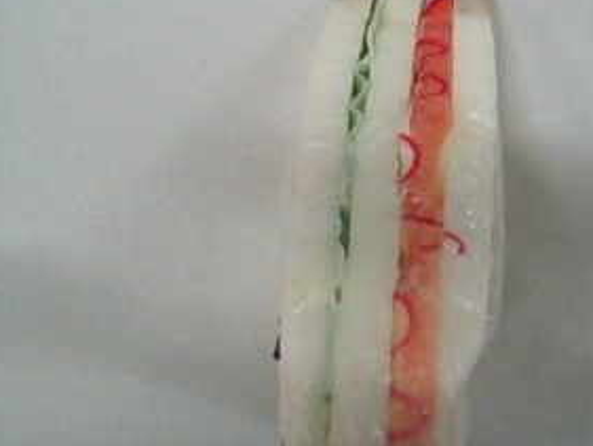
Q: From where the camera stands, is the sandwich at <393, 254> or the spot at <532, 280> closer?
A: The sandwich at <393, 254>
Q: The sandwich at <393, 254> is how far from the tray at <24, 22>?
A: 15.1 centimetres
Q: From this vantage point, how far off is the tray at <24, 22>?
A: 26.6 centimetres
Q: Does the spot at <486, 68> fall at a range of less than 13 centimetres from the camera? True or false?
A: False
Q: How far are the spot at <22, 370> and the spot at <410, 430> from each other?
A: 17.4 centimetres
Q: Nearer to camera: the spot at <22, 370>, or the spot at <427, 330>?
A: The spot at <427, 330>
